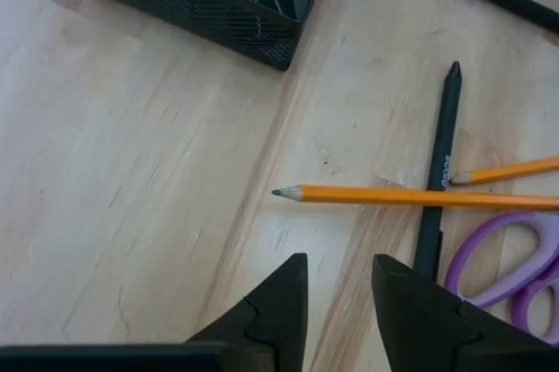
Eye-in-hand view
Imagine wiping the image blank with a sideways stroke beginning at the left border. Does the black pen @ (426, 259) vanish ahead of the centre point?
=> No.
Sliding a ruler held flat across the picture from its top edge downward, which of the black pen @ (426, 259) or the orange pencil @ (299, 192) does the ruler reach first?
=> The orange pencil.
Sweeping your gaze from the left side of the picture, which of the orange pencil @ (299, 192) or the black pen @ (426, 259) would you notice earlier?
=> The orange pencil.
